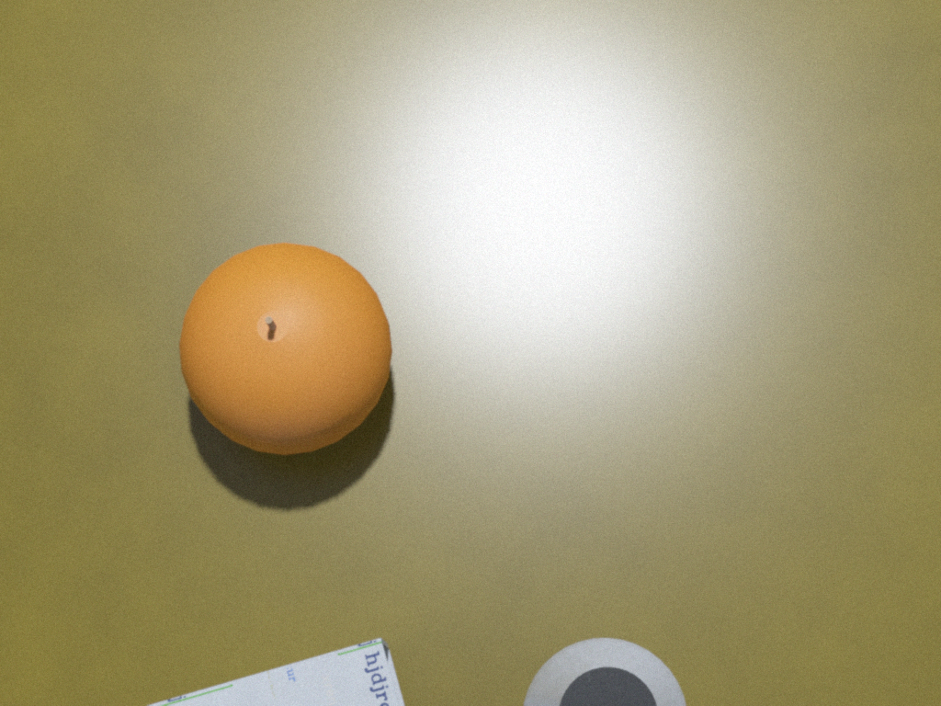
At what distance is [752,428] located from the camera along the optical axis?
735 millimetres

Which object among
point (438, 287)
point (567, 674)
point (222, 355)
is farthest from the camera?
point (438, 287)

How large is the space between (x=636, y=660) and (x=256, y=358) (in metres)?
0.166

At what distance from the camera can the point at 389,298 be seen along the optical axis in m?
0.751

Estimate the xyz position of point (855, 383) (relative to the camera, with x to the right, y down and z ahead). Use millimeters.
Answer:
(143, 11, 737)

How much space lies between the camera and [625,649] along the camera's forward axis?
0.629 metres

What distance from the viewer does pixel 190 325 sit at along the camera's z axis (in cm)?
69.4

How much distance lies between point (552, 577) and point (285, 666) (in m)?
0.104

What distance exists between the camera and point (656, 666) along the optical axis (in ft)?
2.061

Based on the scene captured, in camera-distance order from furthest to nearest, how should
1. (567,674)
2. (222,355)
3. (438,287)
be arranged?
1. (438,287)
2. (222,355)
3. (567,674)

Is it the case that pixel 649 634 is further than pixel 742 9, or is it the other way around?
pixel 742 9

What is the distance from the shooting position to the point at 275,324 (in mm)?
675

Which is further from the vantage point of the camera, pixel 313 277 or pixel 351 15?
pixel 351 15

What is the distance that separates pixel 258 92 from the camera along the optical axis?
771 mm

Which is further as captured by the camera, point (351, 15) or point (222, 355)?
point (351, 15)

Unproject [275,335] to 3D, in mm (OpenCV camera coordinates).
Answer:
(-67, -6, 678)

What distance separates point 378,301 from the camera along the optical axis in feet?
2.321

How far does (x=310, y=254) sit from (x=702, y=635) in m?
0.198

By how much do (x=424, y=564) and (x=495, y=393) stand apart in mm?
69

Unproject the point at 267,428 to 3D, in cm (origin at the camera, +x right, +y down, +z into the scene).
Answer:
(-7.0, 2.6, 68.8)

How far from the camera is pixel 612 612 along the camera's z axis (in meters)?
0.723

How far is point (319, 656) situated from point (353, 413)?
86 mm

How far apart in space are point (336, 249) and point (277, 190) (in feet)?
0.109
